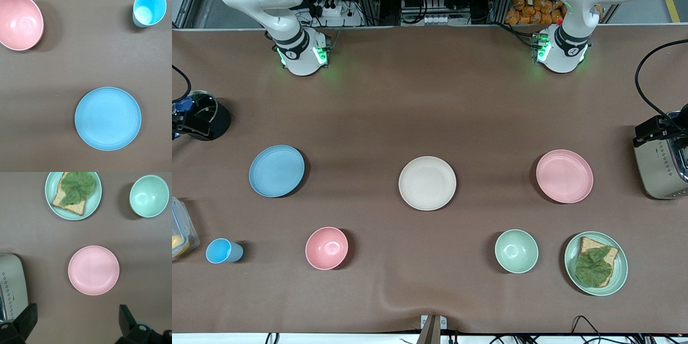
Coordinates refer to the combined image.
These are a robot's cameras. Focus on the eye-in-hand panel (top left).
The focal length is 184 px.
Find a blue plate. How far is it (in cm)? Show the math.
Pixel: (108, 118)
Edge pixels: (74, 119), (141, 119)
Size in the image = 141 - 74 = 67 px
Physical size: about 20.5 cm
Depth = focal length * physical size / size in the image = 184 * 20.5 / 67 = 56.3 cm
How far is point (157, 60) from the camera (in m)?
0.533
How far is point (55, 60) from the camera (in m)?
0.541
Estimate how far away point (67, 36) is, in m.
0.525
